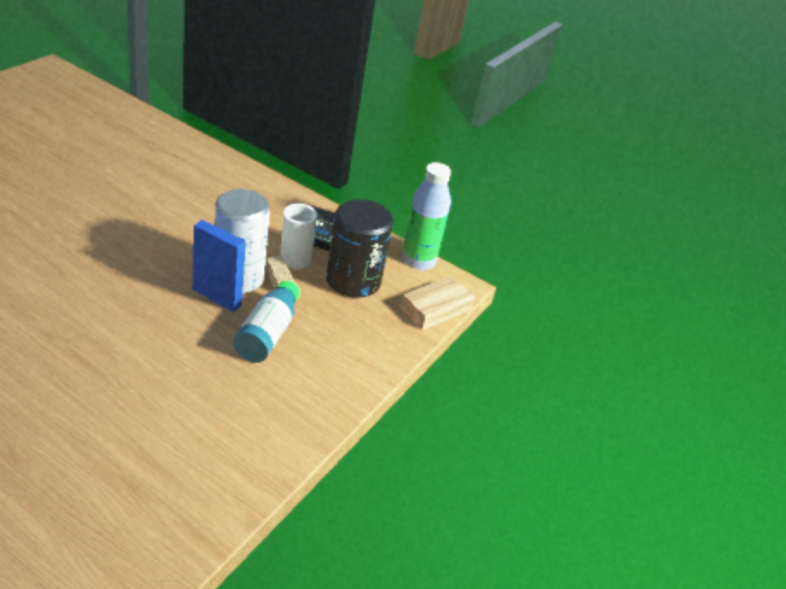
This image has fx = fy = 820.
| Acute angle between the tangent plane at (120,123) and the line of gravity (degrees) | 90 |
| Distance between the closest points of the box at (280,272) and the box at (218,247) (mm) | 51 |
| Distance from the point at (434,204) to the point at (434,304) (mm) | 130 |
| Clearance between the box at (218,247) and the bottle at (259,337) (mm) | 27 |
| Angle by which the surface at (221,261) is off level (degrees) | 90 |
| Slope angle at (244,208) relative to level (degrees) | 2 |
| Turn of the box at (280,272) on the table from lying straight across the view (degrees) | 66 |
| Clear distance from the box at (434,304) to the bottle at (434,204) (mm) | 44 |
